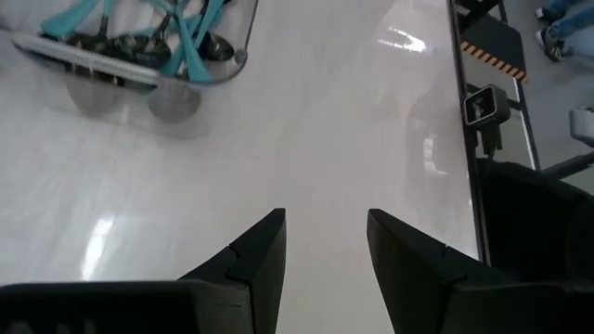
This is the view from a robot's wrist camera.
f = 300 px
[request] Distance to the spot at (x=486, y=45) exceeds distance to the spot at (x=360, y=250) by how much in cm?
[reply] 111.4 centimetres.
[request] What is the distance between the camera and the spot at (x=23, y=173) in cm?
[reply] 21.4 centimetres.
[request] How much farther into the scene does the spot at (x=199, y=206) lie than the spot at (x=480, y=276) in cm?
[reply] 19.0 centimetres.
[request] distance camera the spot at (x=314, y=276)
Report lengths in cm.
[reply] 26.4 centimetres.
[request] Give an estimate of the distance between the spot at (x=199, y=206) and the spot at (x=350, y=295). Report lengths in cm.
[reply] 15.5 centimetres.
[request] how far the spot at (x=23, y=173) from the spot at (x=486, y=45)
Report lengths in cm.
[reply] 170.9 centimetres.
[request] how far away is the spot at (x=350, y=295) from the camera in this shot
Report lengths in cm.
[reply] 26.9 centimetres.
